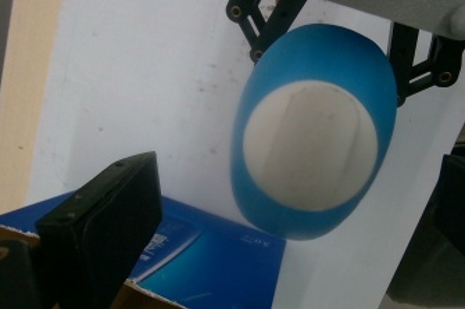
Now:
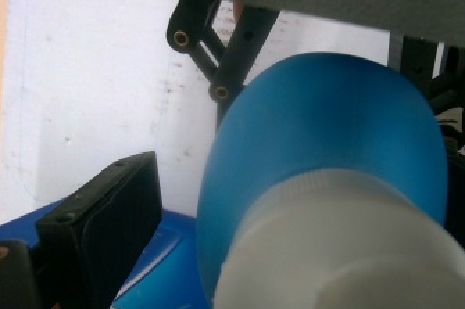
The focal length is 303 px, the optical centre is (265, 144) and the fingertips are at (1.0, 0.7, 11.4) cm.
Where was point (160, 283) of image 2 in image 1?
[182, 270]
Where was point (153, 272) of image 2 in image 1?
[175, 259]
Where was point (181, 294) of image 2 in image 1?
[202, 282]
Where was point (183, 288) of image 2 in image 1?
[204, 277]
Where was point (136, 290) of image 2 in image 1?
[161, 274]
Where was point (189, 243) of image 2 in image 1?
[208, 238]
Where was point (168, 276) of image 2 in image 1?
[190, 265]
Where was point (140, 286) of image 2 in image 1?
[164, 270]
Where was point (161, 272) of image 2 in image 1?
[183, 260]
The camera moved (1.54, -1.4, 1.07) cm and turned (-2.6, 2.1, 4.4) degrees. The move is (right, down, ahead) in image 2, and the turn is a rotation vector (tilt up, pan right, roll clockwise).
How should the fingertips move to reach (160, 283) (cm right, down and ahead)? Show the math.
Match in image 1: (182, 270)
Lens distortion: small
Without the rotation = (182, 270) rotated by (2.6, -2.1, -4.4) degrees = (181, 262)
Parallax in x = 181 - 160 = 21 px
Pixels from centre = 181 - 265 = -84 px
Depth = (focal length * move right - pixels from centre * move ahead) / parallax = (303 * 1.54 - (-84) * 1.07) / 21 = (466.62 - (-89.88)) / 21 = 556.5 / 21 = 26.5 cm
Right of the camera ≈ -9.3 cm
Down from the camera ≈ 12.3 cm
Offset = (right, down, depth) - fingertips = (-9.3, 12.3, 26.5) - (1.0, 0.7, 11.4) = (-10.3, 11.6, 15.1) cm
Between the fingers? no
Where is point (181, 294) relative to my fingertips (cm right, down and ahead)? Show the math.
Match in image 1: (202, 282)
Lens distortion: small
Without the rotation = (202, 282) rotated by (2.6, -2.1, -4.4) degrees = (202, 271)
Parallax in y = 271 - 294 = -23 px
Pixels from centre = 271 - 144 = 127 px
Depth = (focal length * move down - pixels from centre * move ahead) / parallax = (303 * (-1.4) - 127 * 1.07) / (-23) = (-424.2 - 135.89) / (-23) = -560.09 / (-23) = 24.4 cm
Right of the camera ≈ -6.8 cm
Down from the camera ≈ 12.3 cm
Offset = (right, down, depth) - fingertips = (-6.8, 12.3, 24.4) - (1.0, 0.7, 11.4) = (-7.8, 11.6, 13.0) cm
Between the fingers? no
